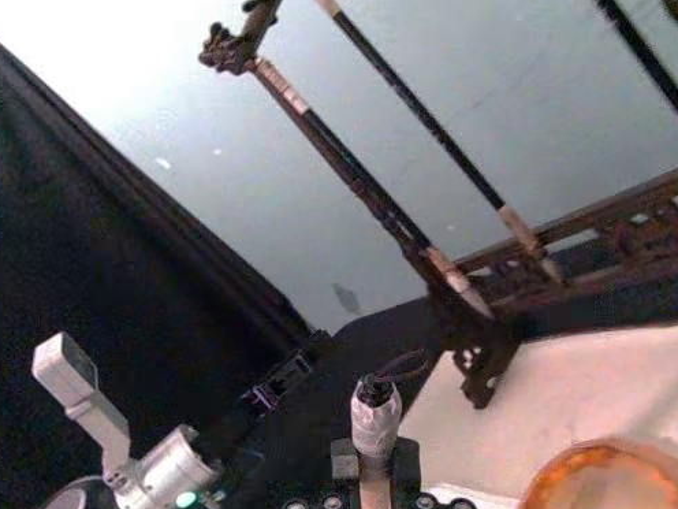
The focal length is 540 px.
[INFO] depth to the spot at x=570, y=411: 35.7 centimeters
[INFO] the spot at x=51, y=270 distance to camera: 96.8 centimeters
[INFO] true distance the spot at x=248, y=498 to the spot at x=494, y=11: 61.4 centimeters
